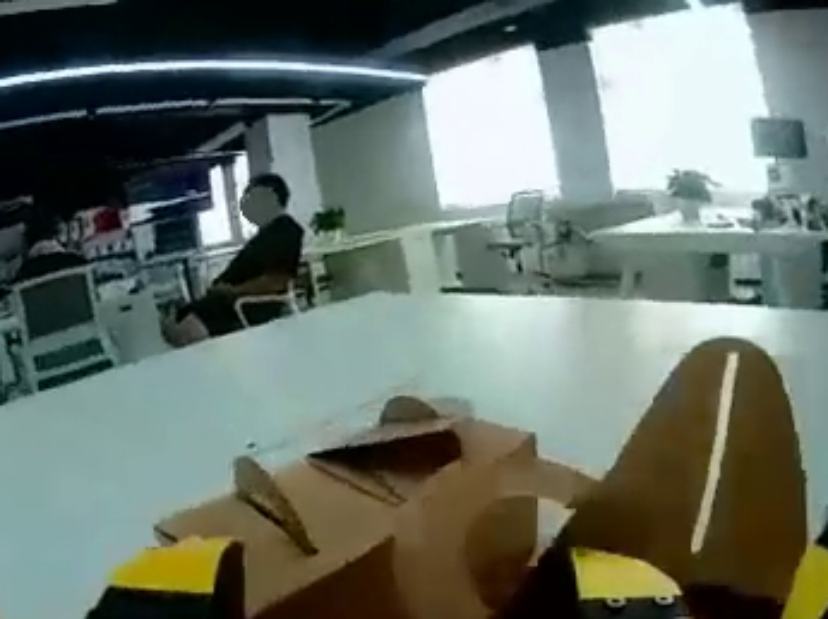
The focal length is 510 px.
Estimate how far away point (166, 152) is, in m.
5.529
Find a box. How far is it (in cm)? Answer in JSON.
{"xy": [363, 577], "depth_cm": 19.2}
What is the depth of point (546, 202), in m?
4.470
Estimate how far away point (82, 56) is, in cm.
278.3
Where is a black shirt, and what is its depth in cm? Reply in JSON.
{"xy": [274, 253], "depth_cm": 250.6}
